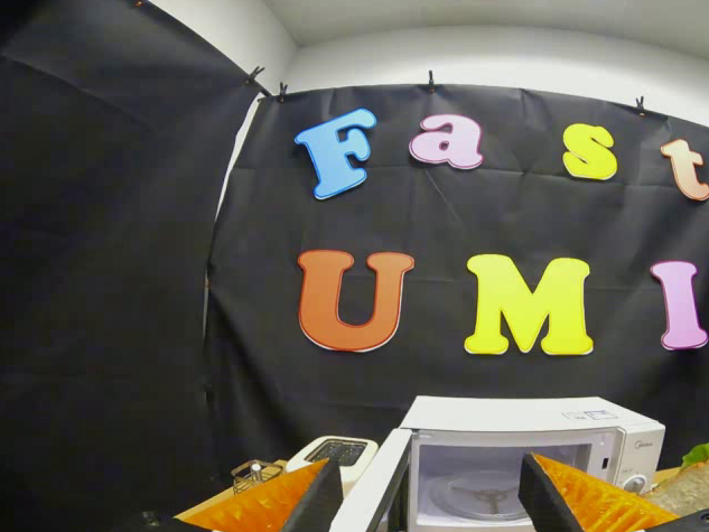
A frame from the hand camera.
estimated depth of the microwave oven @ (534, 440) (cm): 37.1
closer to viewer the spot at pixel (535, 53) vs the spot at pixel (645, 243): spot at pixel (645, 243)
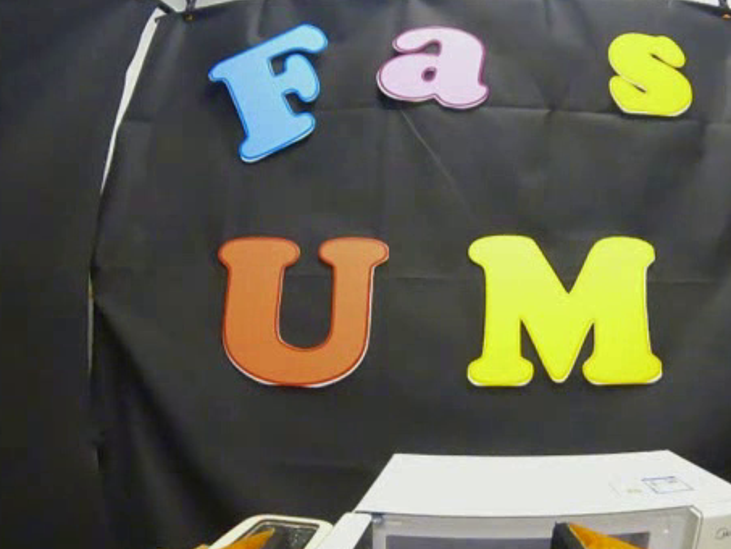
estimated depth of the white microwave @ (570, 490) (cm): 45.1
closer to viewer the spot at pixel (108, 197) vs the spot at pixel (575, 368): spot at pixel (575, 368)
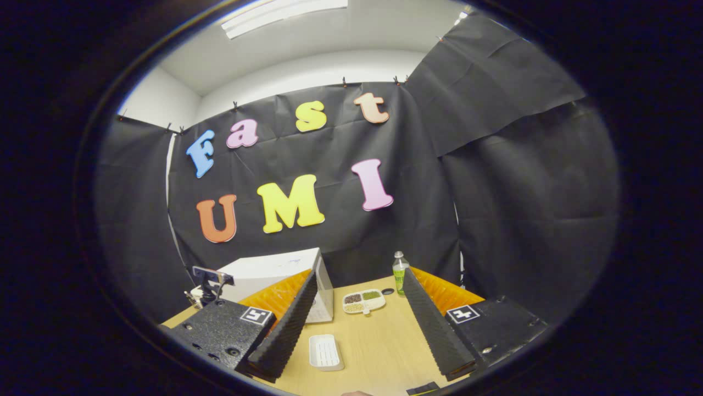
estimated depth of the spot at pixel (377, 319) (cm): 45.0
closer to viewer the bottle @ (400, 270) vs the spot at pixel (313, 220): bottle @ (400, 270)
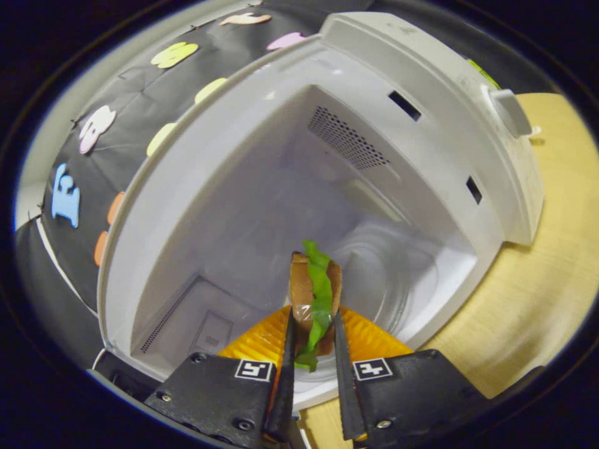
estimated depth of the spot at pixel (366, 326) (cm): 10.1
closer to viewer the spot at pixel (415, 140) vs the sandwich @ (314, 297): spot at pixel (415, 140)
